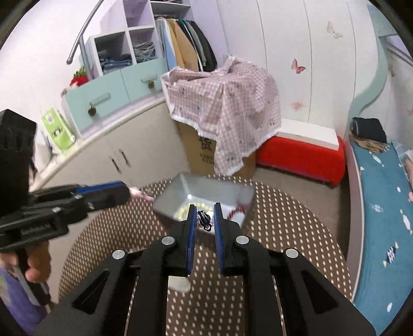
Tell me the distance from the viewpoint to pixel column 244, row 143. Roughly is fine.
about 93 centimeters

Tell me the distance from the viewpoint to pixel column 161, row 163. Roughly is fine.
about 111 centimeters

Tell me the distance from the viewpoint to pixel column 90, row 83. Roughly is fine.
about 62 centimeters

